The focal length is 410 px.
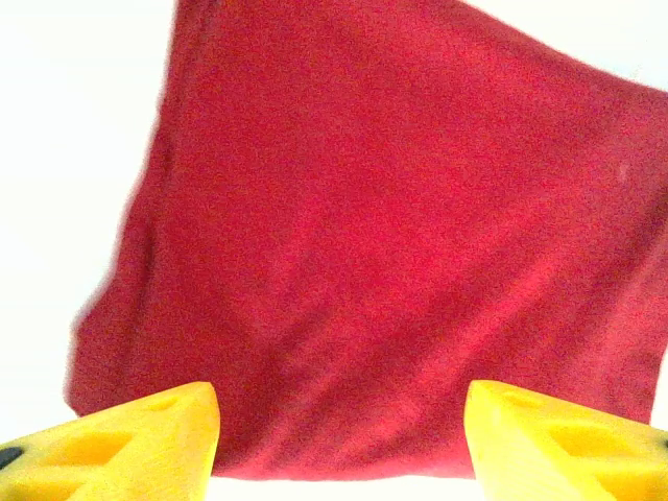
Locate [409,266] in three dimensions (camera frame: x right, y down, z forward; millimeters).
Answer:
(32, 7, 173)

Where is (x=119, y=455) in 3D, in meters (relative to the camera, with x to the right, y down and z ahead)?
(-0.033, 0.031, 0.062)

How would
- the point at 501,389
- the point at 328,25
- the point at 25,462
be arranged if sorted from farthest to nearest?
the point at 328,25, the point at 501,389, the point at 25,462

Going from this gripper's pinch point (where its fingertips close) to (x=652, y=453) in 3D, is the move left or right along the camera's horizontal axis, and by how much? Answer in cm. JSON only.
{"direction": "right", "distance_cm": 4.6}

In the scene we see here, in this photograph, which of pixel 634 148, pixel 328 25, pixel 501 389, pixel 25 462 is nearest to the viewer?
pixel 25 462

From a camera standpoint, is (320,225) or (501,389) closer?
(501,389)

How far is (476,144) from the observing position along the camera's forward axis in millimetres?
176

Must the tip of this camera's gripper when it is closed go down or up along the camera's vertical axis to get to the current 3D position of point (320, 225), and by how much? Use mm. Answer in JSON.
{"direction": "up", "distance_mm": 44}

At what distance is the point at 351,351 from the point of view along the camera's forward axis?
0.167 metres

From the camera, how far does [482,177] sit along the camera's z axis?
0.584 ft

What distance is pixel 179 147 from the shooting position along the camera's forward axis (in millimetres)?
154

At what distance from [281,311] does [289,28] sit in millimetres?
108

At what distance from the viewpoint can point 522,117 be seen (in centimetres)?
18.0

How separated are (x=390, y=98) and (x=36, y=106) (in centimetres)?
13.5

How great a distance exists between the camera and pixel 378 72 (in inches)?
6.43

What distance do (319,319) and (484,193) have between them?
0.090m

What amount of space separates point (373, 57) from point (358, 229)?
6.8 cm

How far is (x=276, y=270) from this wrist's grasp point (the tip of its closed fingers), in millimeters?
77

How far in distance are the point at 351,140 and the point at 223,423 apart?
0.121 metres

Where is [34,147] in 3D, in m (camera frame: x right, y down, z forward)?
(-0.112, -0.038, 0.152)

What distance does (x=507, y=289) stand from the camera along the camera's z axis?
180 millimetres

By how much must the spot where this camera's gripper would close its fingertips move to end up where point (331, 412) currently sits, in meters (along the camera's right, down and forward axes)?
(-0.003, 0.031, 0.072)

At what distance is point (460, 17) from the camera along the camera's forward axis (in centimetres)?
16.9

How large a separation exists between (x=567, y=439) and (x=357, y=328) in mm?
102

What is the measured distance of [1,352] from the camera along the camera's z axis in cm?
15.5

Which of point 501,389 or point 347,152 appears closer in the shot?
point 501,389

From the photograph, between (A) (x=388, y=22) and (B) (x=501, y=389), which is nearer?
(B) (x=501, y=389)
